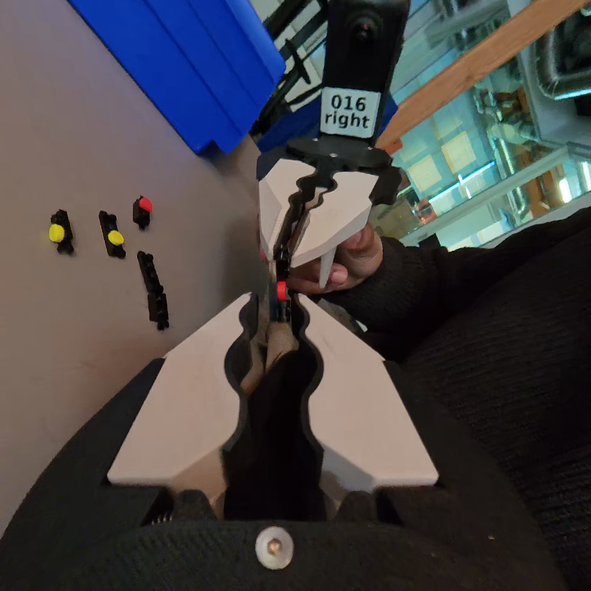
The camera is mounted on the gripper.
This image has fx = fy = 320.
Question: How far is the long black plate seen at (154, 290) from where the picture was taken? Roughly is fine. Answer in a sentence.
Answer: Along the camera's viewing axis, the long black plate seen at (154, 290) is 18 cm out.

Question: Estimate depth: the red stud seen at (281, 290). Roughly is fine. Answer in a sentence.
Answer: In this image, the depth of the red stud seen at (281, 290) is roughly 14 cm.

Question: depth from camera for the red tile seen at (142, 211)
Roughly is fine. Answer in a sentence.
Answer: Relative to the camera, the red tile seen at (142, 211) sits at a depth of 21 cm.

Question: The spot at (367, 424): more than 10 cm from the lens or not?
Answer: no

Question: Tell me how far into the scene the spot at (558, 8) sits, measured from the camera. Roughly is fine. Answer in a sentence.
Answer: From the viewpoint of this photo, the spot at (558, 8) is 221 cm away.

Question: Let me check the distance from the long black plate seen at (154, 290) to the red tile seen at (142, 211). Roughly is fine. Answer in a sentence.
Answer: The vector from the long black plate seen at (154, 290) to the red tile seen at (142, 211) has a length of 6 cm.

